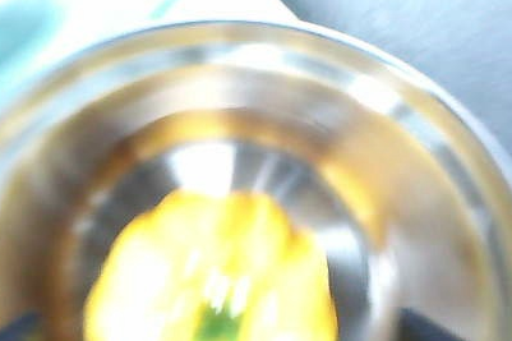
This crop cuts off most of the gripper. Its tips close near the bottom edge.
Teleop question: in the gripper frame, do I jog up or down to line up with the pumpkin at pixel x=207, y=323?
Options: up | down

down

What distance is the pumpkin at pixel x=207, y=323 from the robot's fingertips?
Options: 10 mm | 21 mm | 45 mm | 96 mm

45 mm

